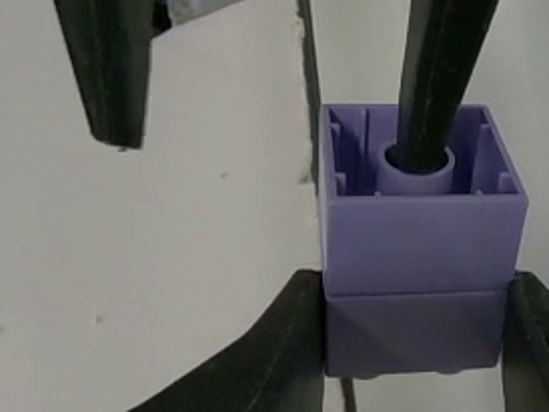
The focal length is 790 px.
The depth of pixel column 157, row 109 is 50.6 cm.
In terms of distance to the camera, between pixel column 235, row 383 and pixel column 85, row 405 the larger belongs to pixel column 85, row 405.
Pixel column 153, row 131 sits 50.4 cm from the camera.
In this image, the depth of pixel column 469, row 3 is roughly 10.6 cm.
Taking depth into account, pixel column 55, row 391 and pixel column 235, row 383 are 42.9 cm apart.
